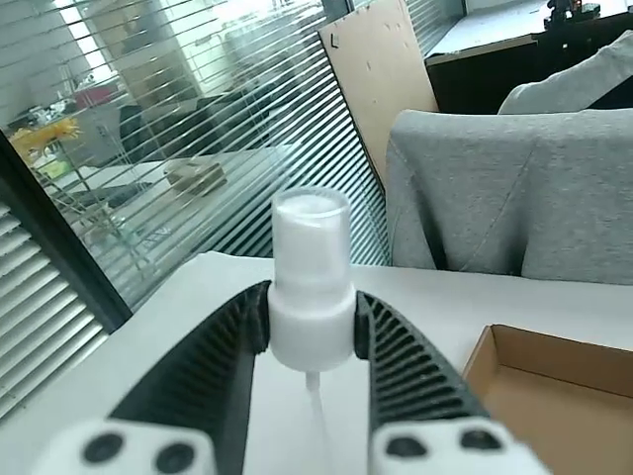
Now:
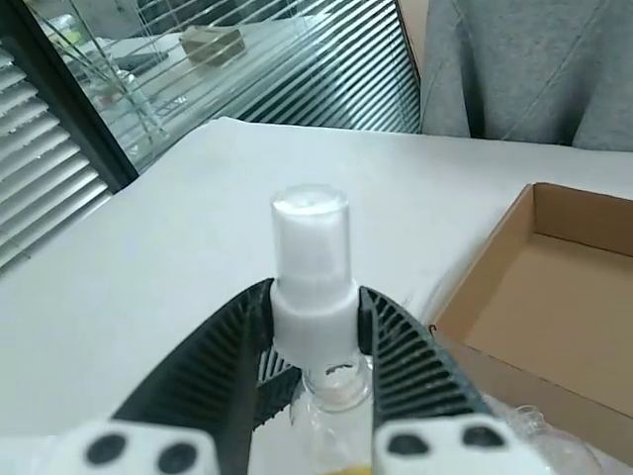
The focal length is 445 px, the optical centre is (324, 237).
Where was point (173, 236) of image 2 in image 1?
hidden
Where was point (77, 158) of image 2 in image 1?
[74, 304]
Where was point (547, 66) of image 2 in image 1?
[488, 215]
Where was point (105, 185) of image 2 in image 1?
[100, 326]
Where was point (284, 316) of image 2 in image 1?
moved
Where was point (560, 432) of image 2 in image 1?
out of view
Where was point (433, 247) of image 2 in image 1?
hidden
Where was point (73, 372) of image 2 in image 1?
out of view
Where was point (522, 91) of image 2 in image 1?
[472, 233]
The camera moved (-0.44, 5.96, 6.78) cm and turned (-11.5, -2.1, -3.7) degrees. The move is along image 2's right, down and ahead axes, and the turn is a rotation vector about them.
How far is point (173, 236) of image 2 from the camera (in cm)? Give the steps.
Match in image 1: hidden, so can't triangulate
Estimated depth ≈ 62.2 cm
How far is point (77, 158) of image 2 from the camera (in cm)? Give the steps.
Match in image 1: (74, 304)
Lens distortion: small
Without the rotation = (74, 304) rotated by (11.5, 2.1, 3.7) degrees = (96, 198)
Disparity in y = 198 − 158 = 40 px
Pixels from centre = 198 − 237 = -39 px
Depth = (focal length × move down − pixels from centre × move ahead) / disparity = (445 × 5.96 − (-39) × 6.78) / 40 = (2652.2 − (-264.42)) / 40 = 2916.62 / 40 = 72.9 cm
